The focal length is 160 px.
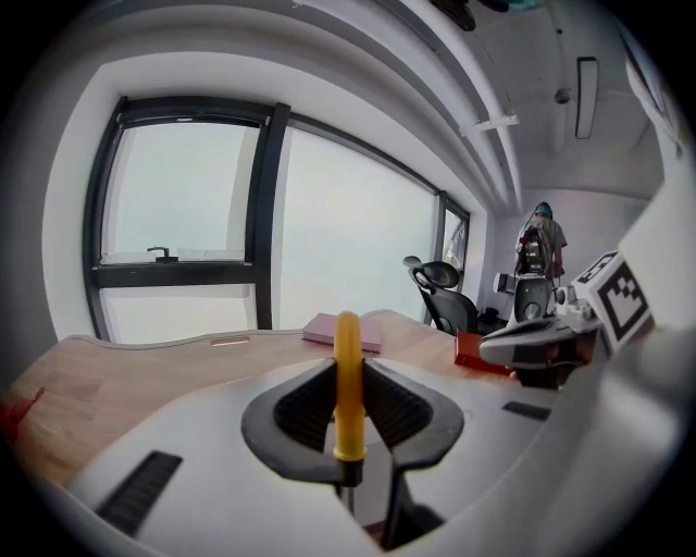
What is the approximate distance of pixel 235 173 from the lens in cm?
63.6

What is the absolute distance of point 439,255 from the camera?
5.444 ft

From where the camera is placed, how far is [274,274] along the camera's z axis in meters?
0.855

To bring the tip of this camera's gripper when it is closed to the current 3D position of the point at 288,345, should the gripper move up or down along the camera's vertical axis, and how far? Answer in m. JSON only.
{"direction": "down", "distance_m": 0.142}

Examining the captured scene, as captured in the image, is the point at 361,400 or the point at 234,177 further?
the point at 234,177

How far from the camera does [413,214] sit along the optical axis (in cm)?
143.9

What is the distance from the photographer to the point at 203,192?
0.576 m

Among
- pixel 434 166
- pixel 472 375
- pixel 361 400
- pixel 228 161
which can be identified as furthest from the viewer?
pixel 434 166

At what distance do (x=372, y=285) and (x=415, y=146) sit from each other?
107.1 cm

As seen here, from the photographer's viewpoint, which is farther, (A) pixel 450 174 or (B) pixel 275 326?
(A) pixel 450 174

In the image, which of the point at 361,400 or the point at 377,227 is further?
the point at 377,227

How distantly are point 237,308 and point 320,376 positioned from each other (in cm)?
86.6

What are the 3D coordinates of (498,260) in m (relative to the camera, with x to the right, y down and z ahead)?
(2.586, -0.301, 2.197)

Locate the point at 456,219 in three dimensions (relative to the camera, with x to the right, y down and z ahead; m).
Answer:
(1.607, -0.868, 2.072)

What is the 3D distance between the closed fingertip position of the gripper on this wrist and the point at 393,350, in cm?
39.9

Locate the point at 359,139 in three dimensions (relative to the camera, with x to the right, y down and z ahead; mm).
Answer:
(87, -944, 920)

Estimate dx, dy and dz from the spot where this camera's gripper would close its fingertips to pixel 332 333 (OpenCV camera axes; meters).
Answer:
(-0.052, 0.114, 0.370)

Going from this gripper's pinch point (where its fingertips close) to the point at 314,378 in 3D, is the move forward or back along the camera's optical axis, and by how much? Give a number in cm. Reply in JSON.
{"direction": "back", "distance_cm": 3.3}

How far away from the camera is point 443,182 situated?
133.9 cm

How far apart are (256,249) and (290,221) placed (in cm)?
26.8

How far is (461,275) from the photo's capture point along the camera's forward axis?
2.191 meters

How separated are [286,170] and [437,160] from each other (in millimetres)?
1097

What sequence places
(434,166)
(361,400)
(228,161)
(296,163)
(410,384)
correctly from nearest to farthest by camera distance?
(410,384) → (361,400) → (228,161) → (296,163) → (434,166)

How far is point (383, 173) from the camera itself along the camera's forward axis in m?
1.154

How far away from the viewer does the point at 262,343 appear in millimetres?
432

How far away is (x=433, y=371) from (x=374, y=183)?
122.2 cm

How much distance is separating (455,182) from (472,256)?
1266 millimetres
